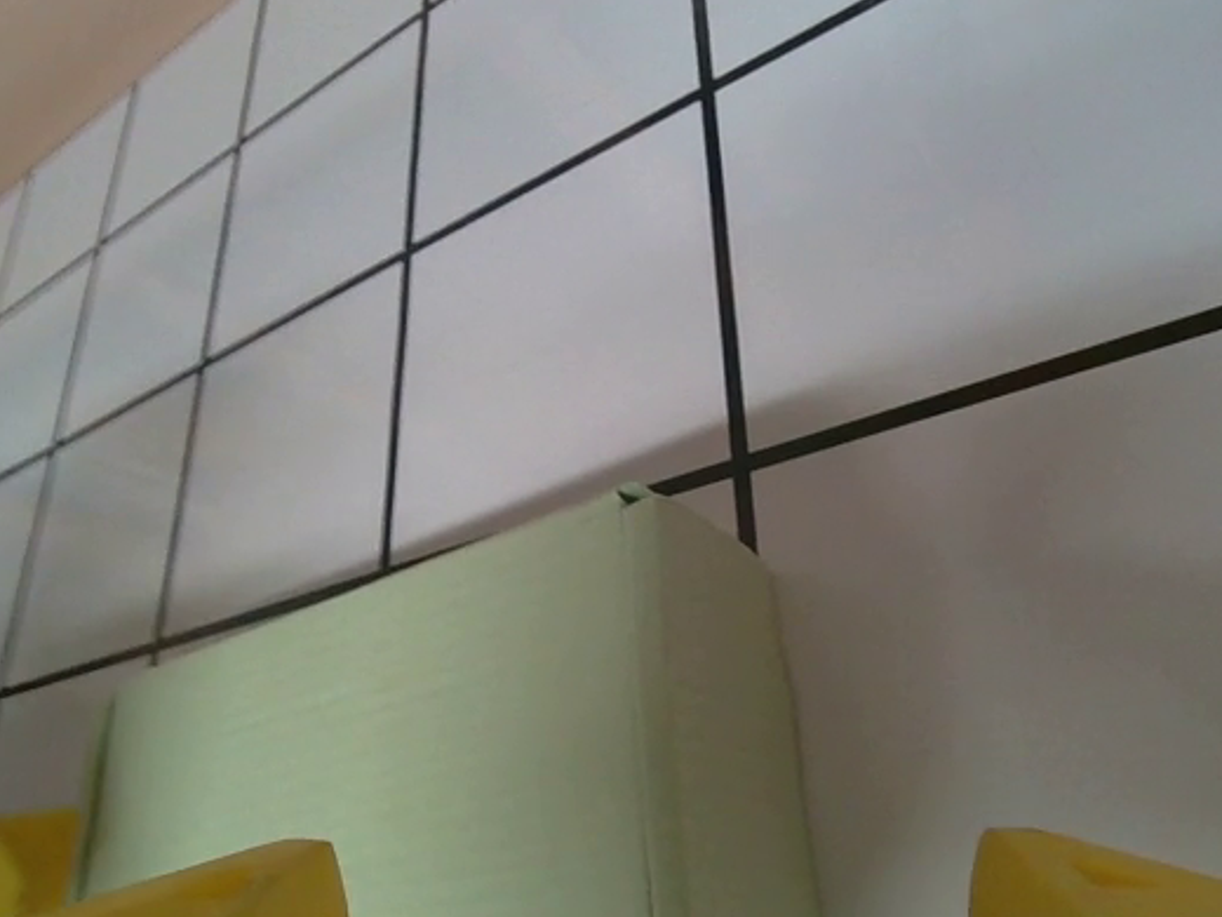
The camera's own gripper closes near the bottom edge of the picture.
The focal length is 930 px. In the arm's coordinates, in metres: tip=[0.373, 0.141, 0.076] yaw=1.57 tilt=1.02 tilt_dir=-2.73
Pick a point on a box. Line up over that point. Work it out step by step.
Box: at (424, 791)
Spot straight below the gripper: (883, 909)
Gap right in the image ~ -0.057 m
Gap up in the image ~ 0.018 m
Image right, in the arm's axes = (cos(yaw), sin(yaw)) = (cos(1.57), sin(1.57)) = (0.001, 1.000)
Image up, in the arm's axes = (-sin(yaw), cos(yaw)) = (-1.000, 0.001)
Move = gap right * image right + gap up * image up = -0.057 * (0.001, 1.000) + 0.018 * (-1.000, 0.001) = (-0.018, -0.057) m
New position = tip + move = (0.373, 0.141) + (-0.018, -0.057) = (0.355, 0.084) m
Length of the move = sqrt((-0.018)**2 + (-0.057)**2) = 0.060 m
Lined up before the move (within 0.02 m)? 0.060 >= 0.02, so no
